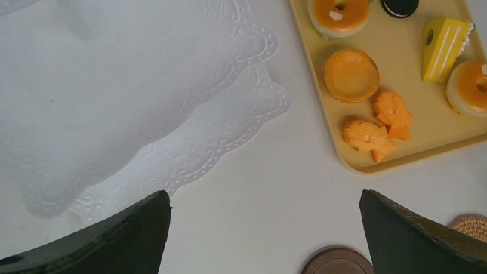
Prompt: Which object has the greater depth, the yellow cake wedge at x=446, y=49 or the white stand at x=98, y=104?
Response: The yellow cake wedge.

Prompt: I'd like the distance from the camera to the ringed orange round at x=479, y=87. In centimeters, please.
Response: About 38.1 centimeters.

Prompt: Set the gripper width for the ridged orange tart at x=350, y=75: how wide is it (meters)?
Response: About 0.063 meters.

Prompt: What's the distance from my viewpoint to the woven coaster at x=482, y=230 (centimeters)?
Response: About 37.3 centimeters.

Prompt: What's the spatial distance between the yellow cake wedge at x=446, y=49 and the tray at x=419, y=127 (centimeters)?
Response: About 9.6 centimeters.

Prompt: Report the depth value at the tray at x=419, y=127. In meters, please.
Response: About 0.386 meters.

